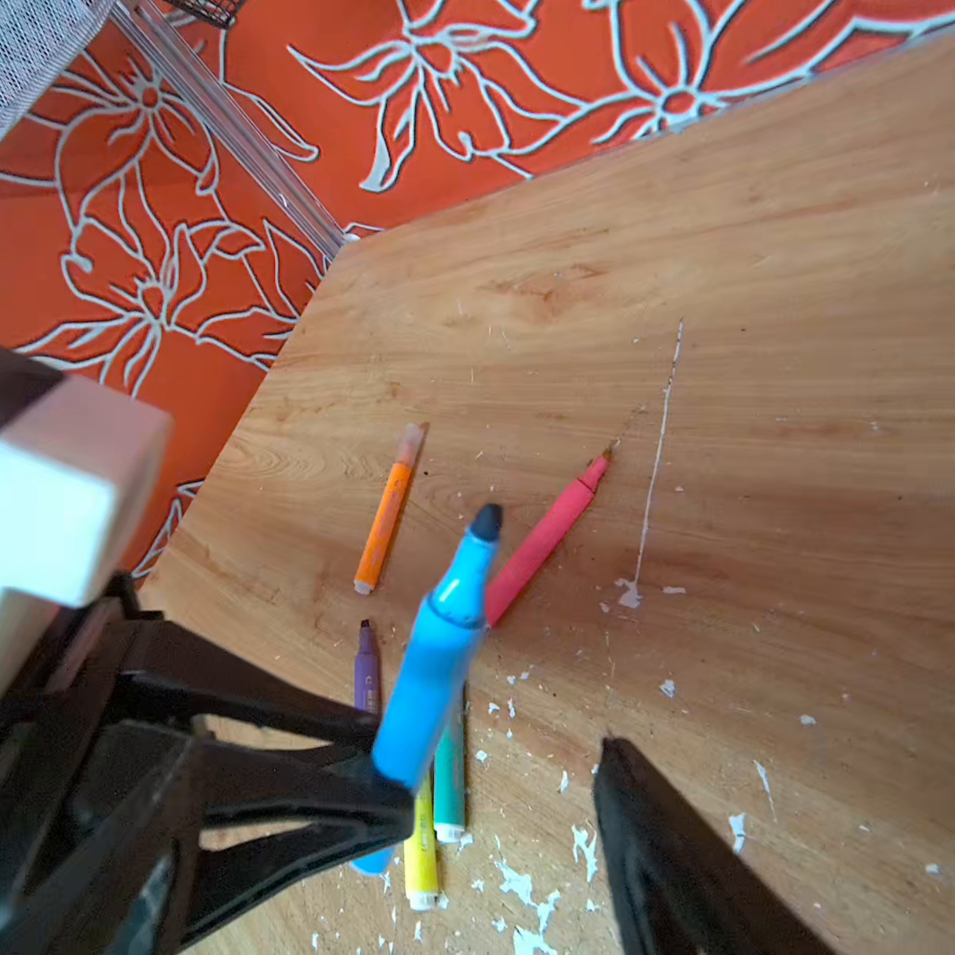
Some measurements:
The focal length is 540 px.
> Suppose a depth sensor read the orange pen at (x=380, y=539) as exactly as far away as the green plastic pen at (x=458, y=820), and the reading for the green plastic pen at (x=458, y=820) was accurate. Was the reading for the orange pen at (x=380, y=539) too high or too low?
too low
> If the camera image were mistakenly flipped horizontally, would the pink pen at (x=549, y=532) appear to the left or right of the gripper?
left
> Rotating the picture 90 degrees counterclockwise, which would sit farther left, the orange pen at (x=380, y=539) or the green plastic pen at (x=458, y=820)?
the orange pen
